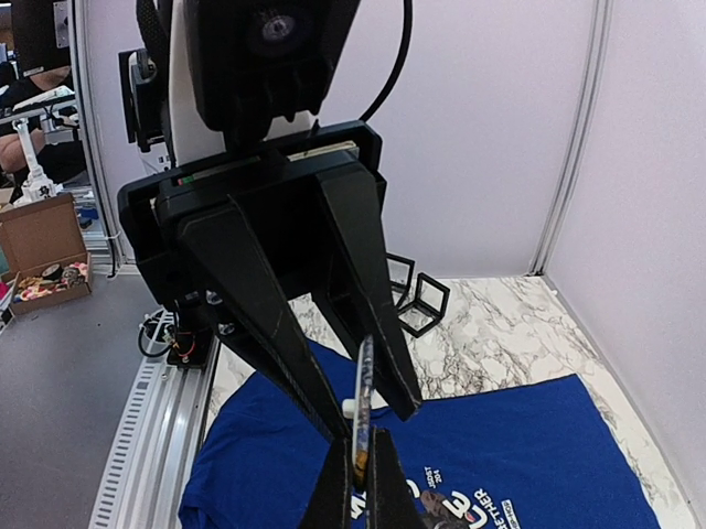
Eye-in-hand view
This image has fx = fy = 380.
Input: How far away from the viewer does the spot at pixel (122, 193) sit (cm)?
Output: About 11.4cm.
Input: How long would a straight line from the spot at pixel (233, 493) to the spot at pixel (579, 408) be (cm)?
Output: It comes to 53.8cm.
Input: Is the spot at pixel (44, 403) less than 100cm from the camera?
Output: yep
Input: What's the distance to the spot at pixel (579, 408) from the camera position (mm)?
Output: That's 512mm.
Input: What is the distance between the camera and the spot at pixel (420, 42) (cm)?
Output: 60.8cm or so.
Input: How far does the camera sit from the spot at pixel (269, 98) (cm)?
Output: Around 9.8cm.
